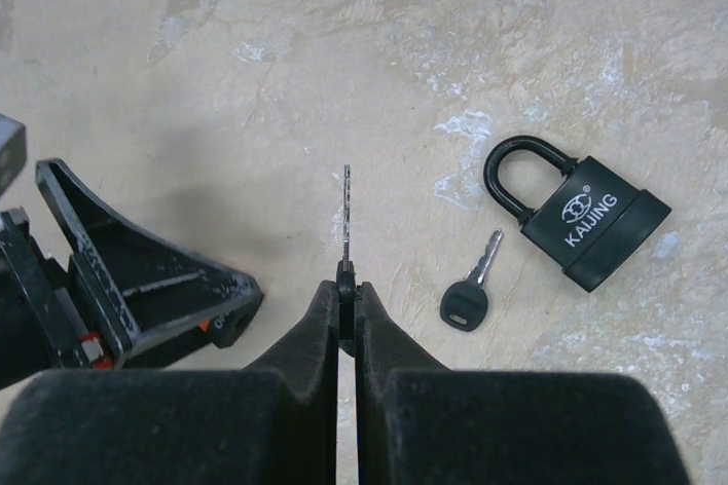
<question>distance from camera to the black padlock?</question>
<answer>Approximately 22.2 centimeters.</answer>
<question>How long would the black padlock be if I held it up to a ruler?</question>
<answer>Approximately 8.5 centimeters.</answer>
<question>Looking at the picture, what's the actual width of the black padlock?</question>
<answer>Approximately 5.1 centimeters.</answer>
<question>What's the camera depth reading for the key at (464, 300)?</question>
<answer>Approximately 26.5 centimeters.</answer>
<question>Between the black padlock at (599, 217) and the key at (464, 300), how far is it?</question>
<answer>Approximately 8.6 centimeters.</answer>
